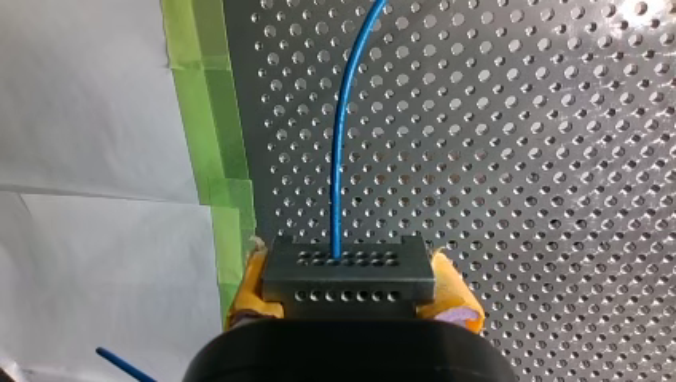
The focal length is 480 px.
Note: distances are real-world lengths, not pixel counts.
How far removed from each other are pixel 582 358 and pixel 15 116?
558 millimetres

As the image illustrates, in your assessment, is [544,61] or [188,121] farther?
[188,121]

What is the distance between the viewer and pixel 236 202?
0.43 m

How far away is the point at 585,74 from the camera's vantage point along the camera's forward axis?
34.6cm

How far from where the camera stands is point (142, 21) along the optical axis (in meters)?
0.38

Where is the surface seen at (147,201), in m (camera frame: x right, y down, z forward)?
(-0.177, -0.003, 0.441)

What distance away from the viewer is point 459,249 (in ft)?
1.35

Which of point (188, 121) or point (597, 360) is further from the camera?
point (597, 360)

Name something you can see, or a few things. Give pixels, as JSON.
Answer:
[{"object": "grey perforated connector", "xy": [348, 266]}, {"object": "blue cable", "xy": [338, 159]}]

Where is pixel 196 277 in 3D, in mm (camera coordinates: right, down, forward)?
(-139, 71, 468)

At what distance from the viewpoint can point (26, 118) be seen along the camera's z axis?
43.3 cm

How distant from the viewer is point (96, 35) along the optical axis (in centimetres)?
38.9

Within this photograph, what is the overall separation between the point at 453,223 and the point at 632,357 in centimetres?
20.4

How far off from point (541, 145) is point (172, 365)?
16.85 inches

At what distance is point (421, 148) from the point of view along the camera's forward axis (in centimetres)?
38.4

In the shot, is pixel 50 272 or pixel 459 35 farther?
pixel 50 272

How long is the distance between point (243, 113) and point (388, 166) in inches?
4.99

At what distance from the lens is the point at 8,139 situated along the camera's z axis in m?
0.45
